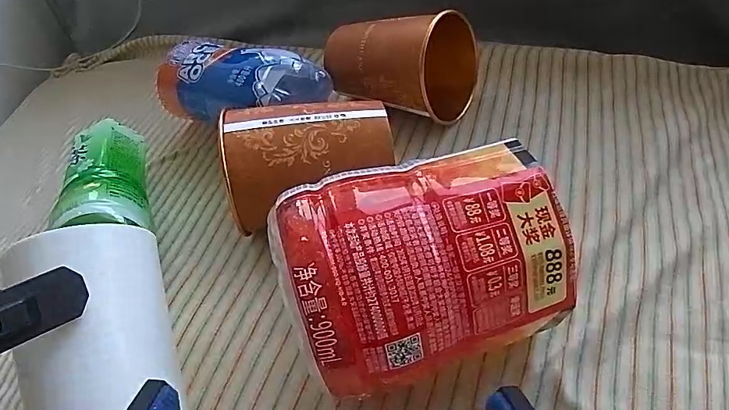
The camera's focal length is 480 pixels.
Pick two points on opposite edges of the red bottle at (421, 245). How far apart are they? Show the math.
Actual span ≈ 6.9 cm
Opposite edges: (394, 166), (461, 358)
Apparent span = √((461 − 394)² + (358 − 166)²) = 203 px
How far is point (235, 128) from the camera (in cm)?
22.6
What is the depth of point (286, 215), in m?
0.155
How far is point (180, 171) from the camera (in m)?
0.330
